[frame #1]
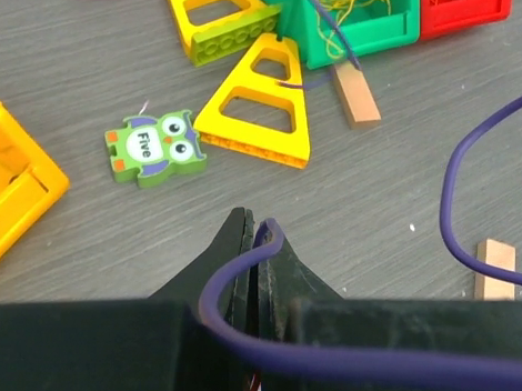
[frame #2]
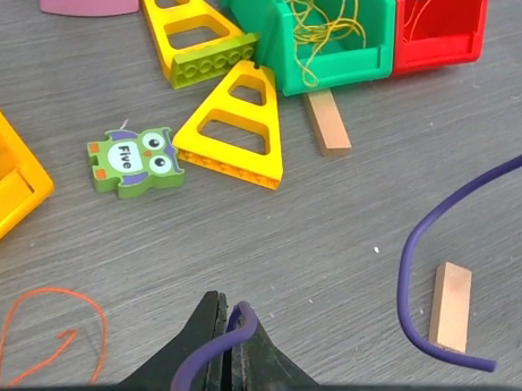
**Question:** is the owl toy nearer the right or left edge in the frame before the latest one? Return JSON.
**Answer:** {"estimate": "left"}

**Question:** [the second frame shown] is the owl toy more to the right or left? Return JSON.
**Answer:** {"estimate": "left"}

